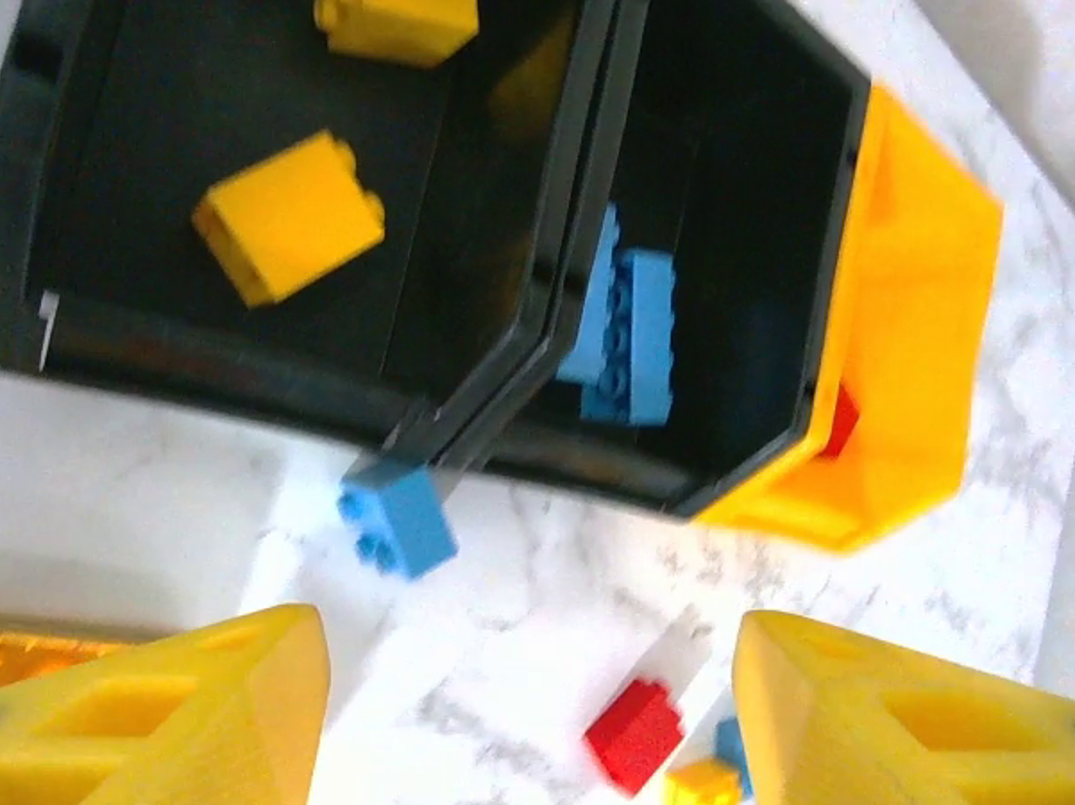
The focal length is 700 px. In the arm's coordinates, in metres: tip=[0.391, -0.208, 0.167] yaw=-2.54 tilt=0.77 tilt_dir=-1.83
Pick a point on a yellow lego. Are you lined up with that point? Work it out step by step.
Yellow lego: at (296, 215)
Spot straight below the gripper: (245, 501)
Gap right in the picture: about 0.006 m
Gap up in the picture: about 0.082 m
Picture right, in the arm's axes = (cos(yaw), sin(yaw)) = (cos(-2.54), sin(-2.54)) = (-0.824, -0.566)
Picture up, in the arm's axes = (-sin(yaw), cos(yaw)) = (0.566, -0.824)
Move = gap right * picture right + gap up * picture up = 0.006 * (-0.824, -0.566) + 0.082 * (0.566, -0.824) = (0.041, -0.071) m
Goal = tip + move = (0.391, -0.208) + (0.041, -0.071) = (0.432, -0.279) m
Distance to move = sqrt(0.041^2 + (-0.071)^2) = 0.082 m
Lined up (within 0.02 m)? 0.082 >= 0.02, so no
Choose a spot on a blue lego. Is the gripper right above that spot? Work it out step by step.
Blue lego: at (390, 501)
Spot straight below the gripper: (245, 501)
Gap right in the picture: about 0.035 m
Gap up in the picture: about 0.001 m
Picture right, in the arm's axes = (cos(yaw), sin(yaw)) = (cos(-2.54), sin(-2.54)) = (-0.824, -0.566)
Picture up, in the arm's axes = (-sin(yaw), cos(yaw)) = (0.566, -0.824)
Move = gap right * picture right + gap up * picture up = 0.035 * (-0.824, -0.566) + 0.001 * (0.566, -0.824) = (-0.028, -0.021) m
Goal = tip + move = (0.391, -0.208) + (-0.028, -0.021) = (0.363, -0.229) m
Distance to move = sqrt((-0.028)^2 + (-0.021)^2) = 0.035 m
Lined up (within 0.02 m)? 0.035 >= 0.02, so no
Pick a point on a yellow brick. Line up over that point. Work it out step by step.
Yellow brick: at (700, 795)
Spot straight below the gripper: (245, 501)
Gap right in the picture: about 0.193 m
Gap up in the picture: about -0.148 m
Picture right, in the arm's axes = (cos(yaw), sin(yaw)) = (cos(-2.54), sin(-2.54)) = (-0.824, -0.566)
Picture up, in the arm's axes = (-sin(yaw), cos(yaw)) = (0.566, -0.824)
Move = gap right * picture right + gap up * picture up = 0.193 * (-0.824, -0.566) + (-0.148) * (0.566, -0.824) = (-0.243, 0.013) m
Goal = tip + move = (0.391, -0.208) + (-0.243, 0.013) = (0.148, -0.195) m
Distance to move = sqrt((-0.243)^2 + 0.013^2) = 0.243 m
Lined up before the move (within 0.02 m)? 0.243 >= 0.02, so no
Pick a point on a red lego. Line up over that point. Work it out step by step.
Red lego: at (637, 732)
Spot straight below the gripper: (245, 501)
Gap right in the picture: about 0.156 m
Gap up in the picture: about -0.110 m
Picture right, in the arm's axes = (cos(yaw), sin(yaw)) = (cos(-2.54), sin(-2.54)) = (-0.824, -0.566)
Picture up, in the arm's axes = (-sin(yaw), cos(yaw)) = (0.566, -0.824)
Move = gap right * picture right + gap up * picture up = 0.156 * (-0.824, -0.566) + (-0.110) * (0.566, -0.824) = (-0.191, 0.002) m
Goal = tip + move = (0.391, -0.208) + (-0.191, 0.002) = (0.200, -0.206) m
Distance to move = sqrt((-0.191)^2 + 0.002^2) = 0.191 m
Lined up before the move (within 0.02 m)? 0.191 >= 0.02, so no
